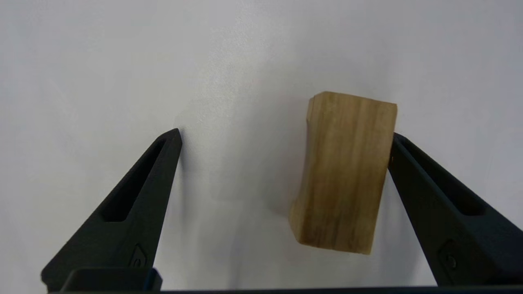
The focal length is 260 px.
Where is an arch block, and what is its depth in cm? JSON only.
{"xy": [345, 171], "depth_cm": 9.8}
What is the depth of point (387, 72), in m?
0.118
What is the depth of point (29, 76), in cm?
11.0
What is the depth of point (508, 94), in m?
0.122
